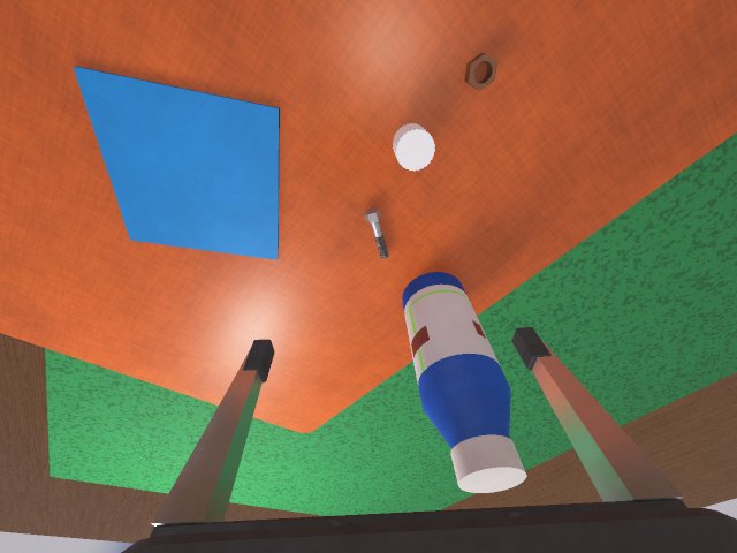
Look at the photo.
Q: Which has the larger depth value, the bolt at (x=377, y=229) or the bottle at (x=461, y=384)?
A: The bolt is the farther one.
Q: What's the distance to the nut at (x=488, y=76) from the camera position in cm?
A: That's 14.3cm.
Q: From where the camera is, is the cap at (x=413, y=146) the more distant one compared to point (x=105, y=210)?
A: No.
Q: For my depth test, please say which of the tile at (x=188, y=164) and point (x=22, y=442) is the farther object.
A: My answer is point (x=22, y=442).
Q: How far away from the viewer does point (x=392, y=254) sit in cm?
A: It's about 20.7cm away.
